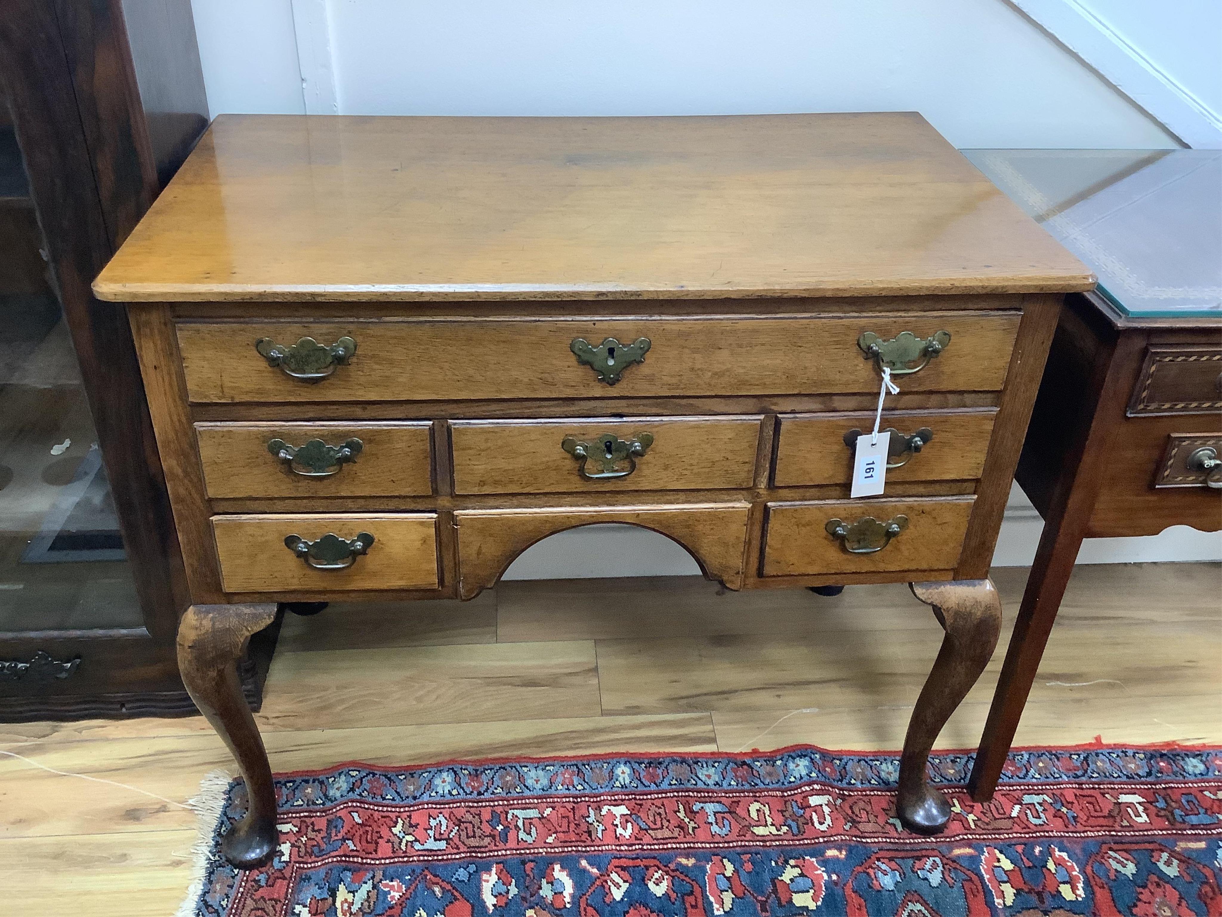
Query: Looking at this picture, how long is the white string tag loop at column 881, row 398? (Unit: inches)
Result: 3.1 inches
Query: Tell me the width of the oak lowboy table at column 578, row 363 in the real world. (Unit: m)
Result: 0.900 meters
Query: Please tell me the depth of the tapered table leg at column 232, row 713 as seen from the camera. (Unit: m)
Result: 1.619 meters
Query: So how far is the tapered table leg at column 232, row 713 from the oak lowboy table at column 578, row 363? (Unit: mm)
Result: 560 millimeters
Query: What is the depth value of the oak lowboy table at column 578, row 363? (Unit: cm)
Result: 143.6 centimeters
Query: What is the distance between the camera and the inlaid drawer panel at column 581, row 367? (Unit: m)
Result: 1.438 meters
